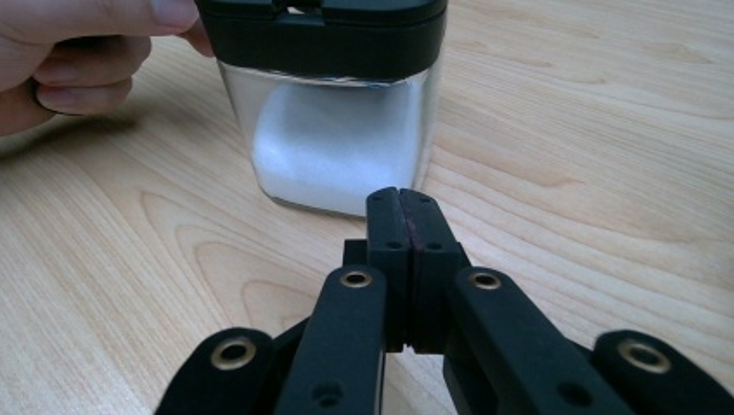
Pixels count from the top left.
1. Give me the depth of pixel (35, 144).
A) 331 millimeters
B) 70 millimeters
C) 118 millimeters
D) 197 millimeters
D) 197 millimeters
2. So how far away from us is pixel (698, 277) in this picture?
A) 68 millimeters
B) 272 millimeters
C) 136 millimeters
C) 136 millimeters
3. Work out how far the black lid seen at (321, 26) is from the camera's viewpoint.
A) 99 millimeters
B) 46 millimeters
A) 99 millimeters
